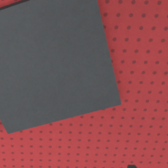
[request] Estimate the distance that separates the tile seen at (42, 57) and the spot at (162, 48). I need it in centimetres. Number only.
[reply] 9
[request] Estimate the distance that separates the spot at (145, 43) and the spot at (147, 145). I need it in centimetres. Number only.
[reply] 10
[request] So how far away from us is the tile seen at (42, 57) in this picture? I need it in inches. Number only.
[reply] 9
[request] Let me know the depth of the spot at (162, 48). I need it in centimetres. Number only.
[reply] 23
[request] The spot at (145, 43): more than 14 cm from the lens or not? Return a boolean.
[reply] True
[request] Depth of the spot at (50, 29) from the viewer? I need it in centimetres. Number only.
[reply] 21
